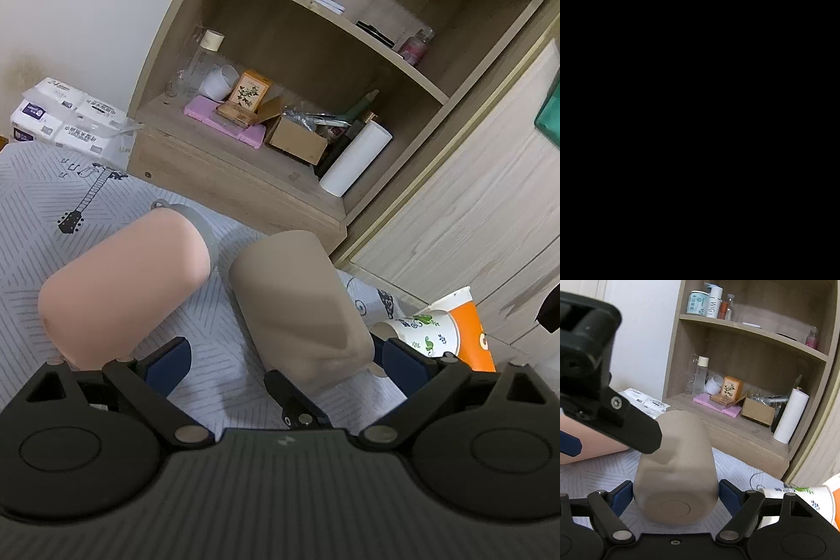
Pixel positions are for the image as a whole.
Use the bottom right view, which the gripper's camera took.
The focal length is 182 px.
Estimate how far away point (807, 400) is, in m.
0.429
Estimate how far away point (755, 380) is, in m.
0.683
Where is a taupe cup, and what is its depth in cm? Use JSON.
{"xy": [677, 468], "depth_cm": 11.7}
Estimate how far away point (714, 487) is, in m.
0.120
